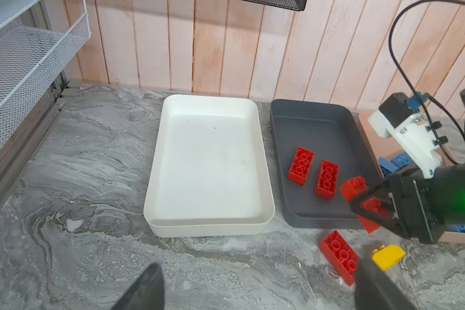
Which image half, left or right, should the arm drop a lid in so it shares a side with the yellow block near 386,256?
right
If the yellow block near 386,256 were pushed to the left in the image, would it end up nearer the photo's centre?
yes
